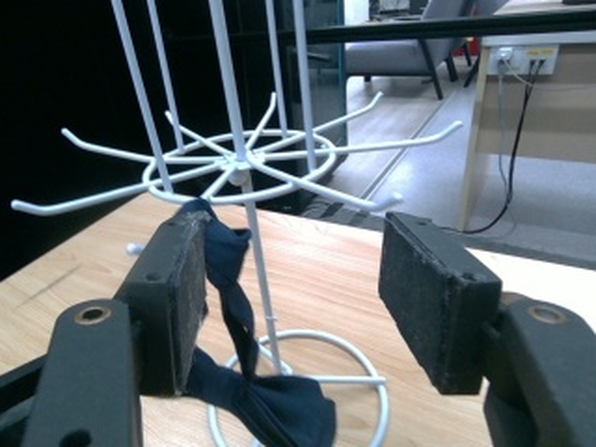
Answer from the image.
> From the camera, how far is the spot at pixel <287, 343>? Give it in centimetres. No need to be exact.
36
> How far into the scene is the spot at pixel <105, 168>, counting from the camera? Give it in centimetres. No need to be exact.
129
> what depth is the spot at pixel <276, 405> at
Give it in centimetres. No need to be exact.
19
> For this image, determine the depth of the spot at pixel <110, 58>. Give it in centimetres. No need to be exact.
124
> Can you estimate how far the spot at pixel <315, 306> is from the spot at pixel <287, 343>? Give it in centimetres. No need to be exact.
5
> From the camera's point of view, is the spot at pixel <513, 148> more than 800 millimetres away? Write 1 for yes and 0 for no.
1
